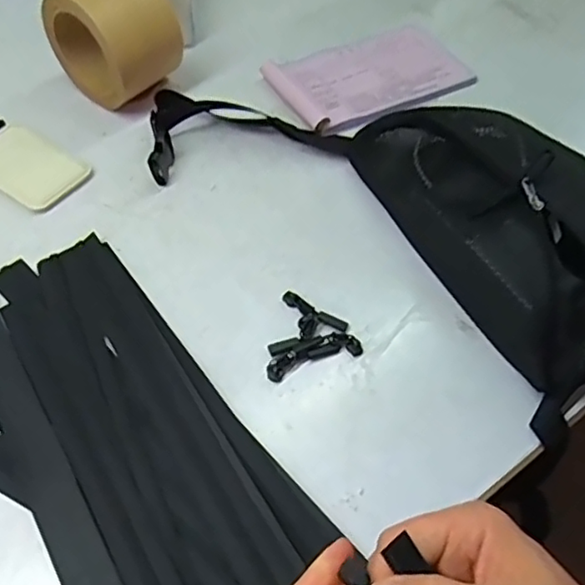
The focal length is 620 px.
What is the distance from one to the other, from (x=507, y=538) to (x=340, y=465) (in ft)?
0.500

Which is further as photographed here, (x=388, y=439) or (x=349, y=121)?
(x=349, y=121)

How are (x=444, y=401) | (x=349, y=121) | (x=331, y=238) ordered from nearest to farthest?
(x=444, y=401) → (x=331, y=238) → (x=349, y=121)

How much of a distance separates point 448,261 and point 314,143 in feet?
0.588

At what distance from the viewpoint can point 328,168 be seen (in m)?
0.560

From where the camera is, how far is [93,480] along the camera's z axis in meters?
0.387

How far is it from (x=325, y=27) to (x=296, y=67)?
0.218m

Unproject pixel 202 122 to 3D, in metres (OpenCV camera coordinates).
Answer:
(-0.086, -0.161, 0.602)

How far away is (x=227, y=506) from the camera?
381 millimetres

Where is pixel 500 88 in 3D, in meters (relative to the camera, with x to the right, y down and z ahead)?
(0.255, -0.250, 0.789)

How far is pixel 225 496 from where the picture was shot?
0.384 metres

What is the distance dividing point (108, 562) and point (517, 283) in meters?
0.321

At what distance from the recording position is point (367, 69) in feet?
2.095

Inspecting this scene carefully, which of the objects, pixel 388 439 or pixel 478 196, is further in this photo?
pixel 478 196

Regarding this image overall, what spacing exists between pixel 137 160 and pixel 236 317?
18.8 cm

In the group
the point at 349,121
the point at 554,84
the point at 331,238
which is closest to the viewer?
the point at 331,238

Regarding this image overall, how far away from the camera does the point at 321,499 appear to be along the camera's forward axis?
0.387m

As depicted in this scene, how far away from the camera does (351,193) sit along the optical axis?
1.788ft

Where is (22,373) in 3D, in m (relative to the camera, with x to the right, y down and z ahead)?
(-0.192, 0.057, 0.432)

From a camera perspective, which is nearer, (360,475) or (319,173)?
(360,475)

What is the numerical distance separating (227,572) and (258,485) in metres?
0.056

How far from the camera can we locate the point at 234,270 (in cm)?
49.4

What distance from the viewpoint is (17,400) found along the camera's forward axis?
1.375 ft
